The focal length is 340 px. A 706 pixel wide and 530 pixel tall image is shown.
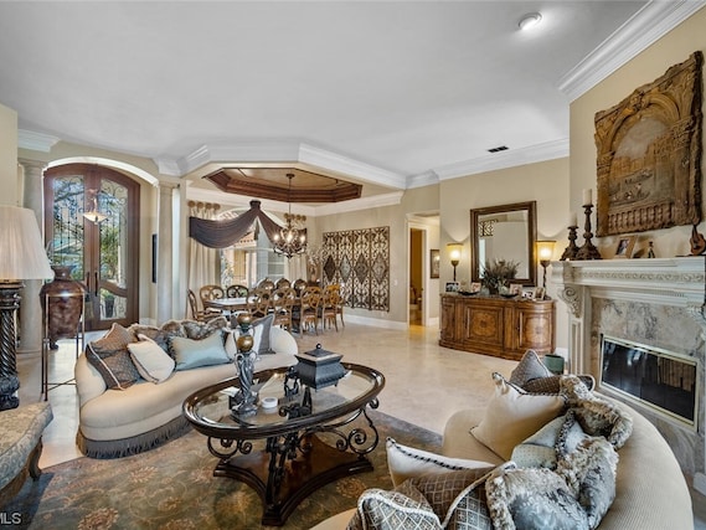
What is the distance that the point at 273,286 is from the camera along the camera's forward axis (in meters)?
6.29

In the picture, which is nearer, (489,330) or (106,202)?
(489,330)

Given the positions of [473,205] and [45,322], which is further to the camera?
[473,205]

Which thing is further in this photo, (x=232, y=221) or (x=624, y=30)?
(x=232, y=221)

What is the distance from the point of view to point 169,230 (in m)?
5.77

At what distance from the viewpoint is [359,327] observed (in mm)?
7892

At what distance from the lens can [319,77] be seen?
131 inches

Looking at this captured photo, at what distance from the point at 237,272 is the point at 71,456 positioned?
20.6ft

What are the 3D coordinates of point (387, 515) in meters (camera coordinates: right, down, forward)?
(0.08, 0.57, 0.79)

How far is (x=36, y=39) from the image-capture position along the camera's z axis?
267 cm

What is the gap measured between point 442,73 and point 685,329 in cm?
277

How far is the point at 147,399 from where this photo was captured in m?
2.53

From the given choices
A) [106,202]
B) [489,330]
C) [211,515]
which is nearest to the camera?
[211,515]

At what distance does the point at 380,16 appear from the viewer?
8.26 ft

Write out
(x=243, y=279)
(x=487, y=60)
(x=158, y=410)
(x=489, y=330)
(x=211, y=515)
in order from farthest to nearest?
(x=243, y=279), (x=489, y=330), (x=487, y=60), (x=158, y=410), (x=211, y=515)

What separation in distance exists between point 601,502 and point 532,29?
10.2 ft

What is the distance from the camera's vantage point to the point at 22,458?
1741mm

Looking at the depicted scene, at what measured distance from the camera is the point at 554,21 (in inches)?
104

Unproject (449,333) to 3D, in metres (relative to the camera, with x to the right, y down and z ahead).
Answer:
(1.59, 1.13, 5.84)

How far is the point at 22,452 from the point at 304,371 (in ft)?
5.27

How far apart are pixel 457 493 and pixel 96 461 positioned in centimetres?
264

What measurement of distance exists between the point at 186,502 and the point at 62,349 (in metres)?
4.93

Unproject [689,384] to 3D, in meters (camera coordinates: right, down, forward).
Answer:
(2.23, 0.79, 2.41)
